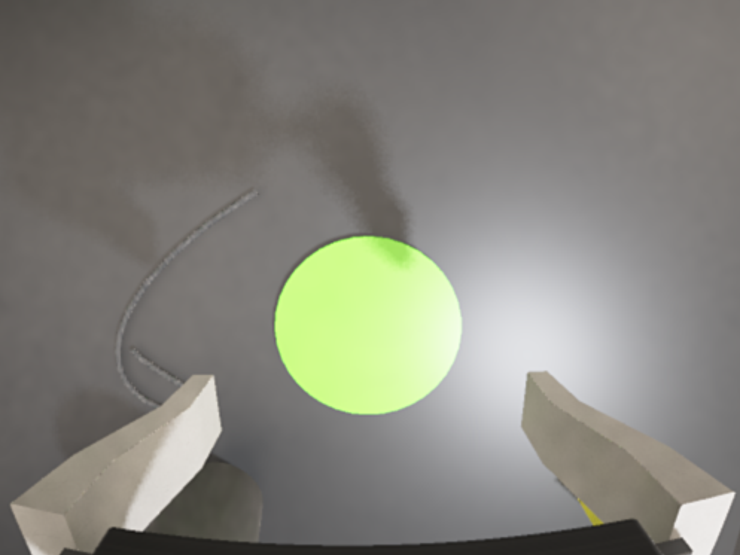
Question: what sideways move puts the gripper in line with the surface at column 261, row 277? Say it as you would aloud.
Answer: six centimetres to the left

Question: Gripper needs to face the surface at column 72, row 52. What's the shift across and up/down? Say it as you would aloud.
Answer: seventeen centimetres to the left, sixteen centimetres up

Question: How far should you strafe to line up with the surface at column 104, row 265? Say it as you would aloud.
Answer: fifteen centimetres to the left

Question: Find the depth of the coaster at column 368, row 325. Say it as you would aloud.
Answer: twenty-six centimetres

